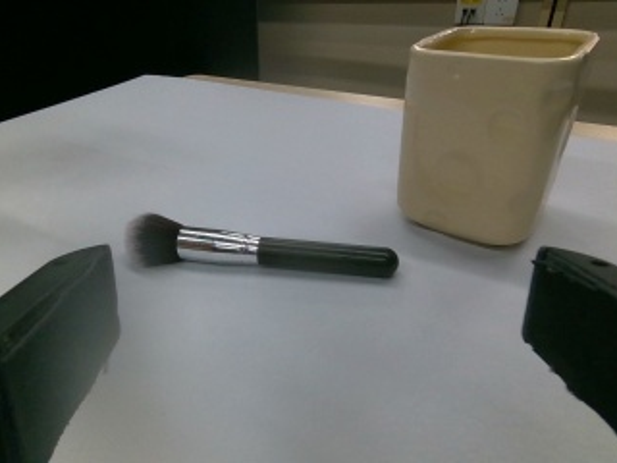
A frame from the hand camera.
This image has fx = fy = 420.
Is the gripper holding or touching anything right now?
No, the fingers are open and not holding anything.
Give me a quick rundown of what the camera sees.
A makeup brush with a dark handle and a silver ferrule lies on a white tabletop. A glossy cream cup with a squarish rim stands behind it to the right. Two dark gripper fingers show at the left and right edges.
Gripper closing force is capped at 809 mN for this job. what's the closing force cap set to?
The closing force cap is 809 mN.
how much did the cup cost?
Can't tell from a photo.
Estimate the distance that separates the spot at (120, 224) and the makeup brush at pixel (259, 249). I need it in metres. Digits only.
0.122
